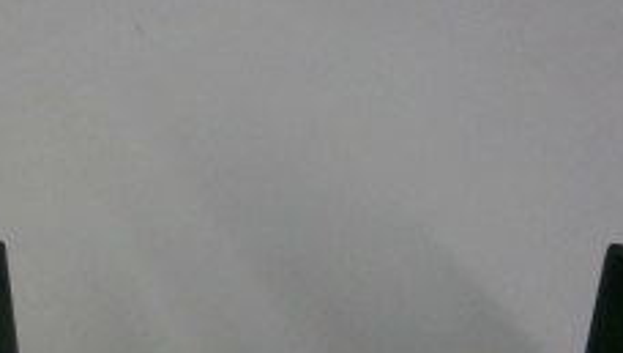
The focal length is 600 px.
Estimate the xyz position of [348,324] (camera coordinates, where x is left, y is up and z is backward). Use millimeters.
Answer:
(-10, -42, -166)

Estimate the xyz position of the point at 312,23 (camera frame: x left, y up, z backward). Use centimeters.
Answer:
(0.0, 5.9, -23.7)

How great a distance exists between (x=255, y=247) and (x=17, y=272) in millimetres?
69

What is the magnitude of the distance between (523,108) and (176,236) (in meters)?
0.134

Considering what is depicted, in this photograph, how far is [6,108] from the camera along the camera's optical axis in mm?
191

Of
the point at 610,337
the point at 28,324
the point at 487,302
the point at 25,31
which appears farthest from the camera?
the point at 25,31

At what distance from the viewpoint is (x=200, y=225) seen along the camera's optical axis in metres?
0.177

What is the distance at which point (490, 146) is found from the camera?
213mm

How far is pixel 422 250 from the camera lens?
0.604ft

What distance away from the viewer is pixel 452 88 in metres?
0.227

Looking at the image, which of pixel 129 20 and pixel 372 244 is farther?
pixel 129 20

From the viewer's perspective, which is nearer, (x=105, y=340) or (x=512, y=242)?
(x=105, y=340)

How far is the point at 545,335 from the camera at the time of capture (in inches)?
6.84

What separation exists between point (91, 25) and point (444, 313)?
160mm

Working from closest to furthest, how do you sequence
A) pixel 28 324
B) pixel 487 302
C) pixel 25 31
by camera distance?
pixel 28 324, pixel 487 302, pixel 25 31

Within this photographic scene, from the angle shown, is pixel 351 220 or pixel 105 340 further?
pixel 351 220

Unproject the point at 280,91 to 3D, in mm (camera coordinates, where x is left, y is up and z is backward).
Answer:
(12, 30, -213)

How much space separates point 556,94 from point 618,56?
3.9 cm

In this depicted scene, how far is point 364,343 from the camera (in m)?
0.163

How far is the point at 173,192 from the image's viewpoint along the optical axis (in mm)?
182

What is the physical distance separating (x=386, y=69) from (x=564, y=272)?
0.307 feet

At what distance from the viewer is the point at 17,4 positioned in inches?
8.68
